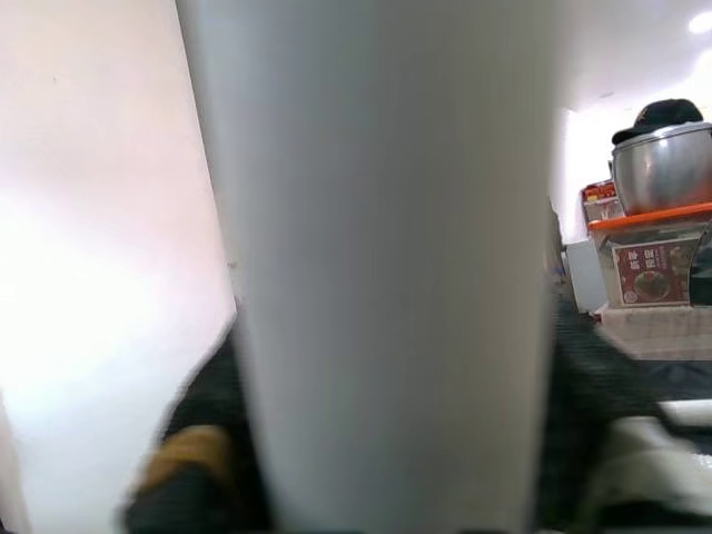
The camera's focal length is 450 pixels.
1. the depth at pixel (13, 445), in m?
0.77 m
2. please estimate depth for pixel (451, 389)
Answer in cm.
6 cm
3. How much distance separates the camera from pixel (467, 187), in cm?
5 cm
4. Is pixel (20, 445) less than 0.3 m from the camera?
nope
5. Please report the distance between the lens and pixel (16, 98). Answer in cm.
77 cm
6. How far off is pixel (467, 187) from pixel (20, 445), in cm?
99 cm
